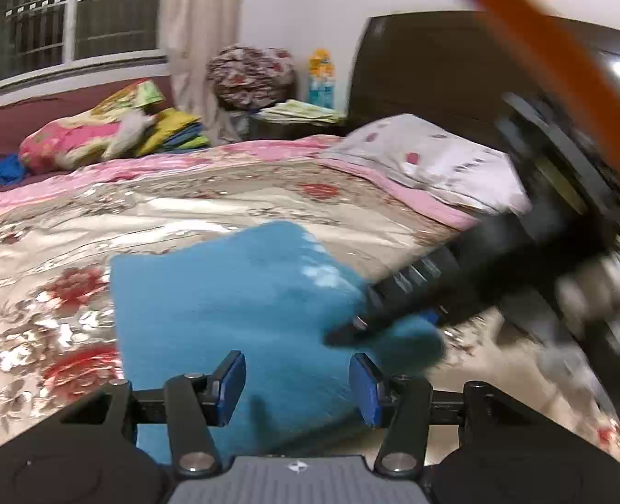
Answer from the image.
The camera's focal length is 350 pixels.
Find a pink-edged pillow and give the pixel.
(429,162)
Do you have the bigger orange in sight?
No
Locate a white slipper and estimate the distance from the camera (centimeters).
Not in the image
Along the viewing direction, how far away is the dark headboard located at (456,70)? Use centimeters. Leave out the unit.
101.2
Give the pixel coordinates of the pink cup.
Pink cup not found
